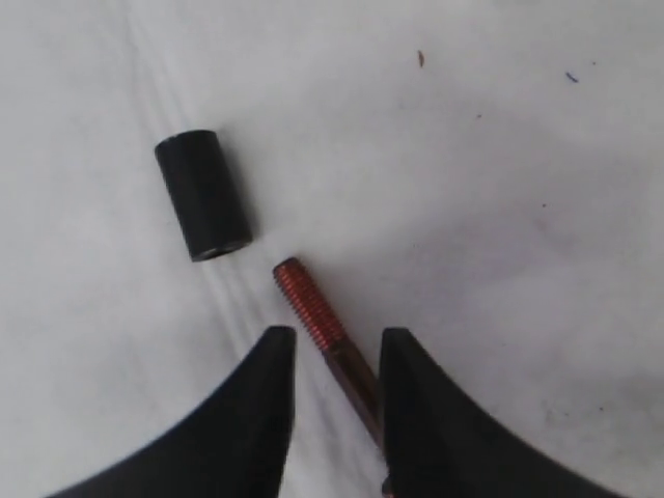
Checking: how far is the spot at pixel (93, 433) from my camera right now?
That's 15.6 centimetres.
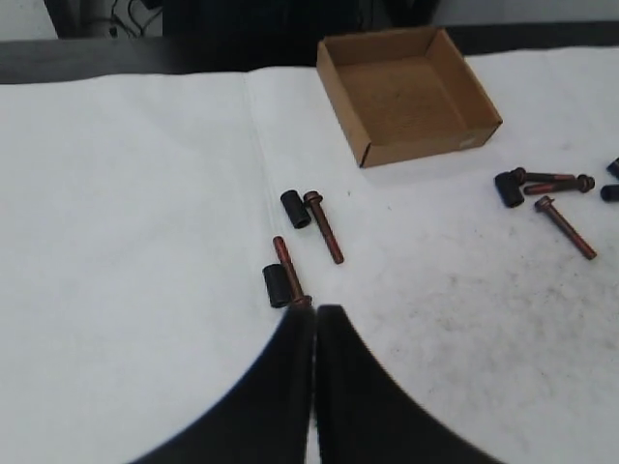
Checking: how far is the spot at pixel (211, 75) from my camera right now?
That's 51.5 centimetres.
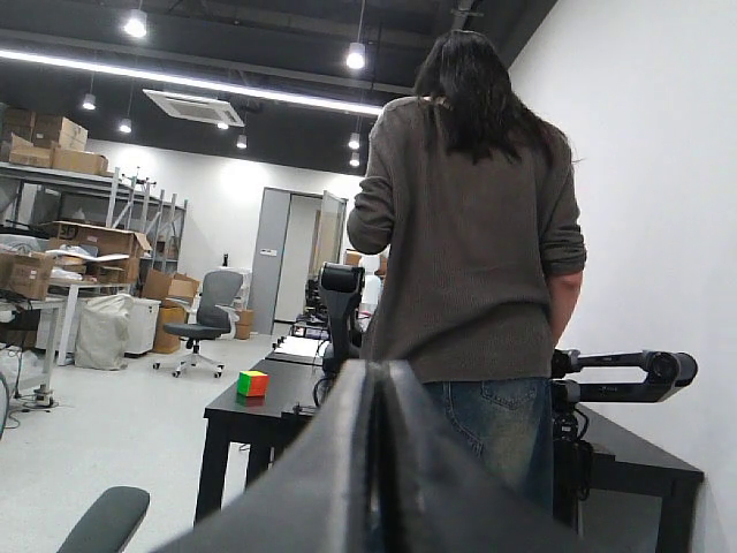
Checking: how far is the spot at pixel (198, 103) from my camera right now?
That's 613.7 centimetres.
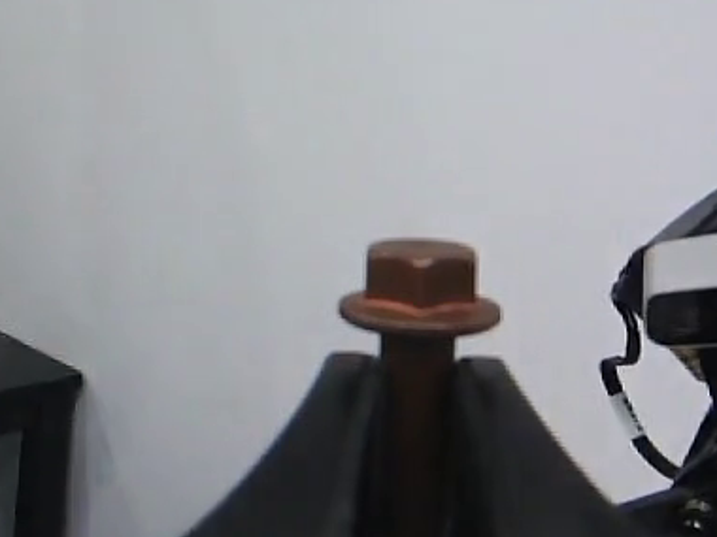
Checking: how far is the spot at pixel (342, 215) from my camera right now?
That's 104.2 centimetres.
